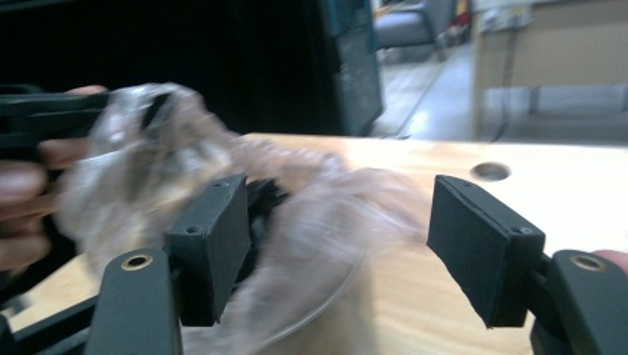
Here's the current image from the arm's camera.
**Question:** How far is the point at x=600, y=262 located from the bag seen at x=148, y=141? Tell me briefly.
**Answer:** Roughly 188 mm in a straight line.

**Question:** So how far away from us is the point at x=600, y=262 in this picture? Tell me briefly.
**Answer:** 64 mm.

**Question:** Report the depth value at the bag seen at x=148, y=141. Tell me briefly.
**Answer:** About 175 mm.

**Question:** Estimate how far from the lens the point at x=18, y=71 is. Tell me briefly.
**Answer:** About 887 mm.

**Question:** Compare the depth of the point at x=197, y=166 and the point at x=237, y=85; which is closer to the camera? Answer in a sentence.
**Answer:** That would be the point at x=197, y=166.

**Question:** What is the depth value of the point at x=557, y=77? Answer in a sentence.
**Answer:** It's 1346 mm away.

